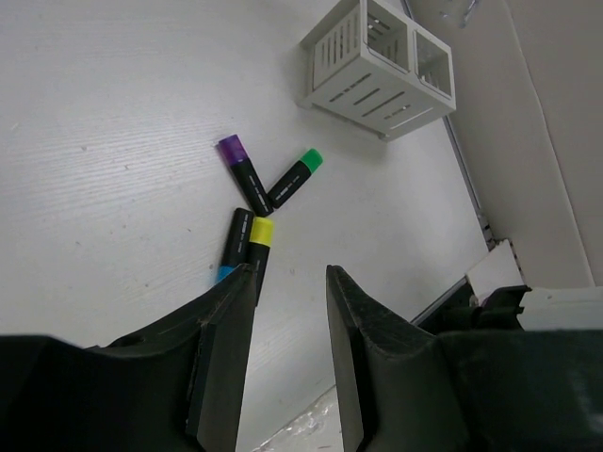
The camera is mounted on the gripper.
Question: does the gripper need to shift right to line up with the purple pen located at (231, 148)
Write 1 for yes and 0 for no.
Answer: 0

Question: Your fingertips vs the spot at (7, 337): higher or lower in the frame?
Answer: higher

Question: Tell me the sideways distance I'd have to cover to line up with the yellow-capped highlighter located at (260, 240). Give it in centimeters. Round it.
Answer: 4 centimeters left

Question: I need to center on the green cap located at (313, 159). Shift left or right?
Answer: right

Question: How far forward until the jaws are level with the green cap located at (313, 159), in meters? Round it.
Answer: about 0.31 meters

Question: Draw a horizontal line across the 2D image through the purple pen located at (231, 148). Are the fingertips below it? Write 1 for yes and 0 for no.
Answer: 1

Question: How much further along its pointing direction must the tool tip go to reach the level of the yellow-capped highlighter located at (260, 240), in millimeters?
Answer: about 184 millimeters

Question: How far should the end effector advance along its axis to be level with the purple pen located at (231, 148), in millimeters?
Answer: about 267 millimeters

